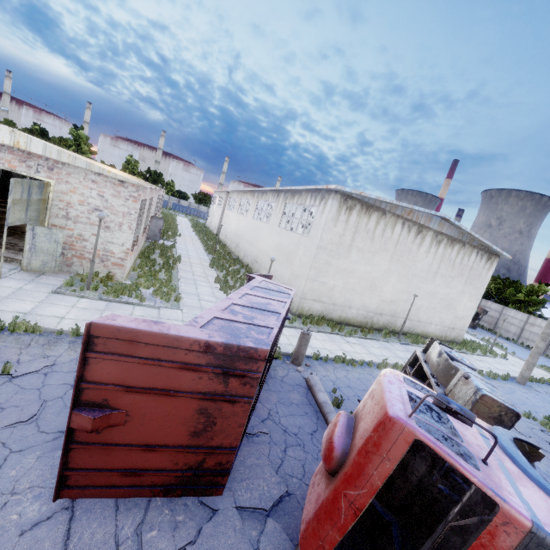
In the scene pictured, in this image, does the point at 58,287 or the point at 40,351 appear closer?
the point at 40,351

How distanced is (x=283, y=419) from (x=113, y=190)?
495 inches

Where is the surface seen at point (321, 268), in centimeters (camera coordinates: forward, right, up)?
(1683, 287, 39)

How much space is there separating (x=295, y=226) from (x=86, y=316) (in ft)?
141

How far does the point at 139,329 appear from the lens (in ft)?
13.1

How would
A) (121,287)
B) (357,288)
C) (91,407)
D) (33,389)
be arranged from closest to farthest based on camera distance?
(91,407), (33,389), (121,287), (357,288)

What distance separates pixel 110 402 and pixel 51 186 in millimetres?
12517

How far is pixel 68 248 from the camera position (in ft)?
43.2

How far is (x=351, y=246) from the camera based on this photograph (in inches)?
673

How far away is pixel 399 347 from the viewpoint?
57.4 ft

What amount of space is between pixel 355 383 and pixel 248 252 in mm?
19544

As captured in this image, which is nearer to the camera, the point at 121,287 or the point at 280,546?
the point at 280,546

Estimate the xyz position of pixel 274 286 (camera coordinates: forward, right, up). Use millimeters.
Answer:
(9422, -15, -397)

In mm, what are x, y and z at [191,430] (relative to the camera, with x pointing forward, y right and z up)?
(4656, -1419, -2641)

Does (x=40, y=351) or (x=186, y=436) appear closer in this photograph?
(x=186, y=436)

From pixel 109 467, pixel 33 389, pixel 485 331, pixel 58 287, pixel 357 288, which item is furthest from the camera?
pixel 485 331

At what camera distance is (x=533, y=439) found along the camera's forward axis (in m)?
11.0

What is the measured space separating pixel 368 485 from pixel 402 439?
82cm

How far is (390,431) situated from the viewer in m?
3.61

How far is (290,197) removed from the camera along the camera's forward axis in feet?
70.8

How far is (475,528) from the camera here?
9.86 ft

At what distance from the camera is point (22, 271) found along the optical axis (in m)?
11.9

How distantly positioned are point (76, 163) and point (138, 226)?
4587 millimetres
